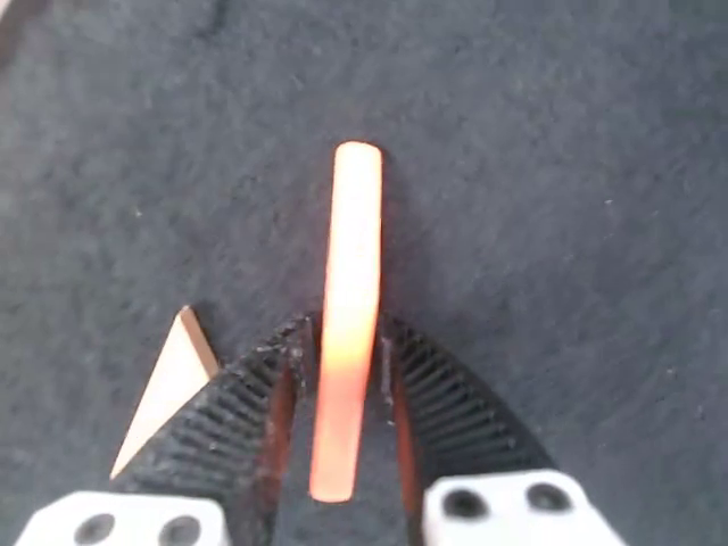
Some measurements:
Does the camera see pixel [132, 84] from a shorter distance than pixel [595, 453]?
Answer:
Yes
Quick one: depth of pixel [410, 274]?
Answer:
12.1 cm
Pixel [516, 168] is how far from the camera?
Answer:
11.4 cm
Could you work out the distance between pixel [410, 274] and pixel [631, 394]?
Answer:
7.0 cm
